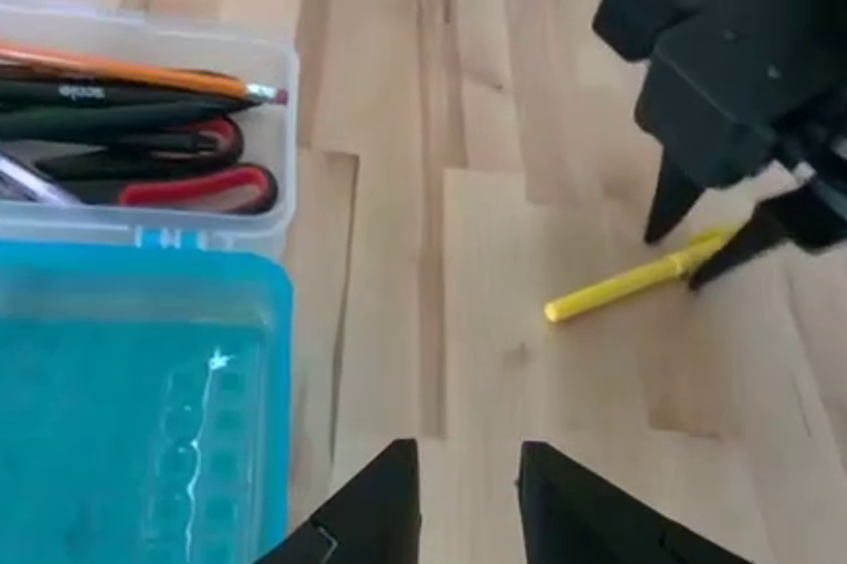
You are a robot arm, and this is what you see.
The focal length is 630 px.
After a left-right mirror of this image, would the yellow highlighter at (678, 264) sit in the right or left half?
Left.
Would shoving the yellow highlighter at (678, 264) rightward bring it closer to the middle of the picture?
No.
